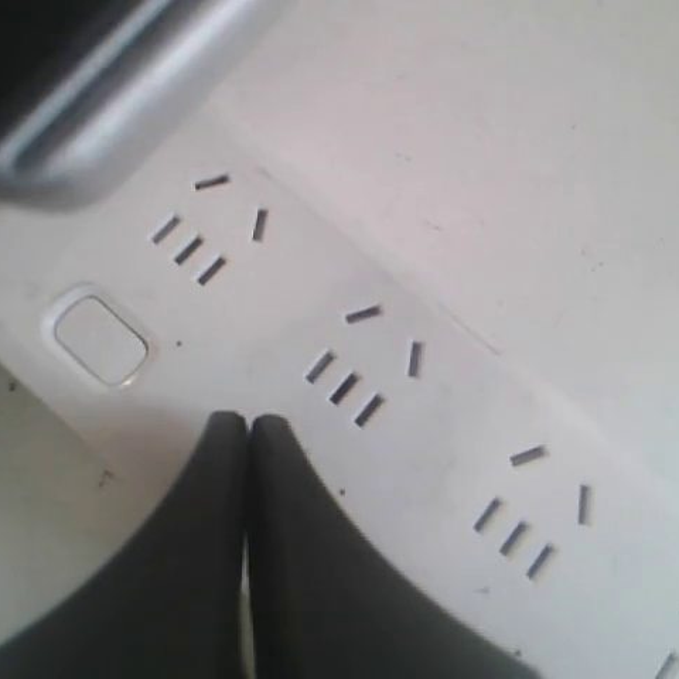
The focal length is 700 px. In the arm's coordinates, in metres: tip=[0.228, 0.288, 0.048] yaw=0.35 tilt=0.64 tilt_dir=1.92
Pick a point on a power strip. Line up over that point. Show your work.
Power strip: at (272, 326)
Going straight down, the gripper lands at: (250, 500)
Error right in the image ≈ 0.004 m
Error up in the image ≈ 0.035 m
Image right, in the arm's axes = (cos(yaw), sin(yaw)) = (cos(0.35), sin(0.35)) = (0.939, 0.343)
Image up, in the arm's axes = (-sin(yaw), cos(yaw)) = (-0.343, 0.939)
Move = error right · image right + error up · image up = 0.004 · (0.939, 0.343) + 0.035 · (-0.343, 0.939) = (-0.008, 0.034) m
New position = tip + move = (0.228, 0.288) + (-0.008, 0.034) = (0.220, 0.322) m
Length of the move = √((-0.008)² + 0.034²) = 0.035 m
Lined up already (within 0.02 m)? 0.035 ≥ 0.02, so no
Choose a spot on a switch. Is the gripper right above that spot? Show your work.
Switch: at (98, 338)
Going straight down, the gripper lands at: (250, 500)
Error right in the image ≈ -0.030 m
Error up in the image ≈ 0.030 m
Image right, in the arm's axes = (cos(yaw), sin(yaw)) = (cos(0.35), sin(0.35)) = (0.939, 0.343)
Image up, in the arm's axes = (-sin(yaw), cos(yaw)) = (-0.343, 0.939)
Move = error right · image right + error up · image up = -0.030 · (0.939, 0.343) + 0.030 · (-0.343, 0.939) = (-0.038, 0.018) m
New position = tip + move = (0.228, 0.288) + (-0.038, 0.018) = (0.190, 0.306) m
Length of the move = √((-0.038)² + 0.018²) = 0.042 m
Lined up (within 0.02 m)? 0.042 ≥ 0.02, so no
